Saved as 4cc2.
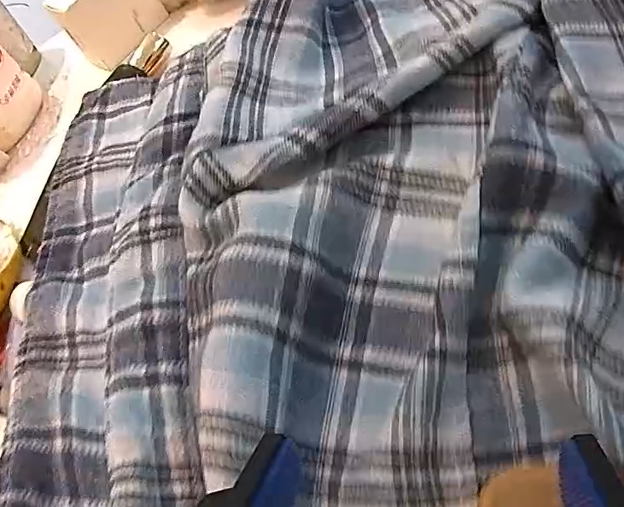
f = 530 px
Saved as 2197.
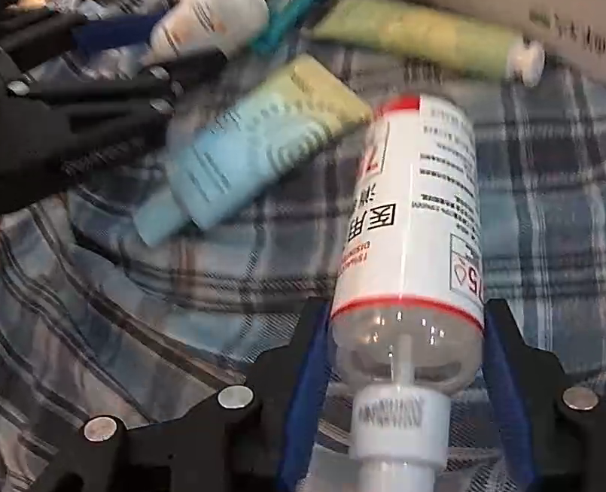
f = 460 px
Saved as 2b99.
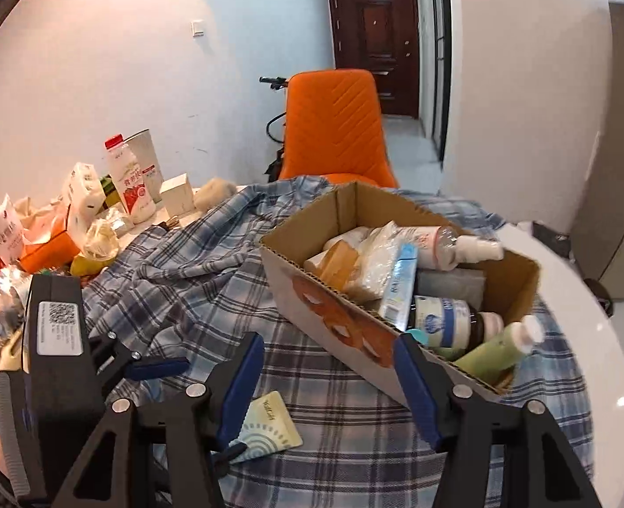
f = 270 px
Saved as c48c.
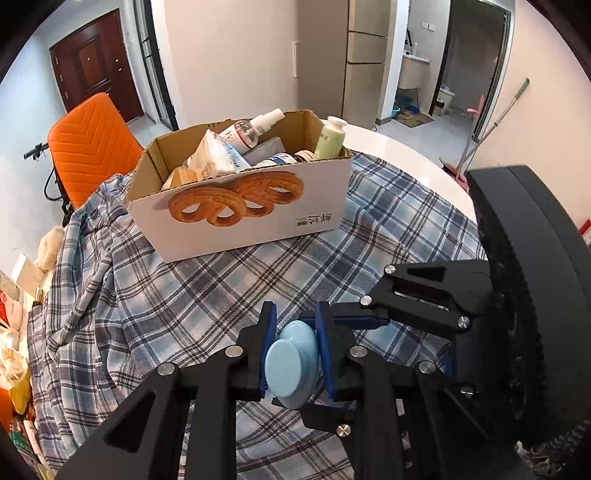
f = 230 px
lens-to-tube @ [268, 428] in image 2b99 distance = 7.1 inches
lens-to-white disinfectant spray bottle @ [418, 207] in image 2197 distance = 4.4 inches
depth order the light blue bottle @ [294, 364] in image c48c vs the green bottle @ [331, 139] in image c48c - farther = the green bottle
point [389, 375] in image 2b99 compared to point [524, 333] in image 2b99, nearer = point [524, 333] in image 2b99
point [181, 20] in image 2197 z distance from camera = 8.1 inches
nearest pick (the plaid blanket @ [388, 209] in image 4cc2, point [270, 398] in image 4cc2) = point [270, 398] in image 4cc2
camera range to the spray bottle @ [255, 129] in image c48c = 9.0 inches
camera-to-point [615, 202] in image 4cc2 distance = 5.6 inches
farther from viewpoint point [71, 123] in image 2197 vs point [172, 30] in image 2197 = point [172, 30] in image 2197
